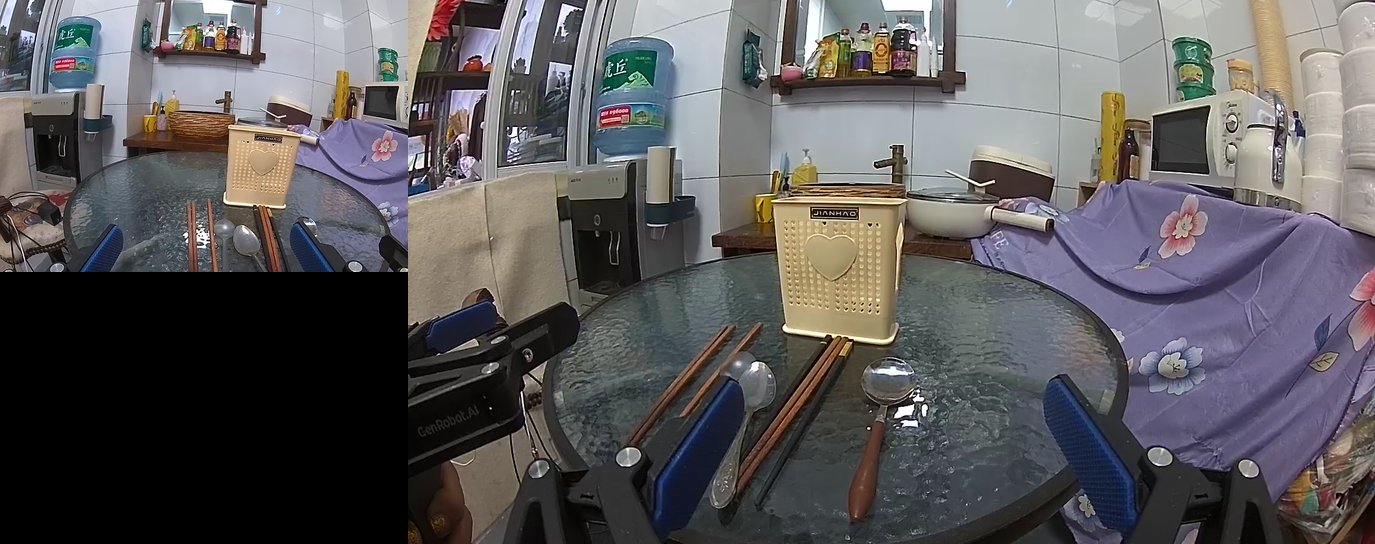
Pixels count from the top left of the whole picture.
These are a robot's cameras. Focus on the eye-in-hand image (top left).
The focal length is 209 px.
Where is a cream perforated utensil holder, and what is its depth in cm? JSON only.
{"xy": [261, 169], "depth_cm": 39.3}
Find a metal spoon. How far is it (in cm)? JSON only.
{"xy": [246, 240], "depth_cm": 28.2}
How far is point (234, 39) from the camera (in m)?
1.183
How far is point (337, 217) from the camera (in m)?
0.381
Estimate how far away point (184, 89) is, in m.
1.404
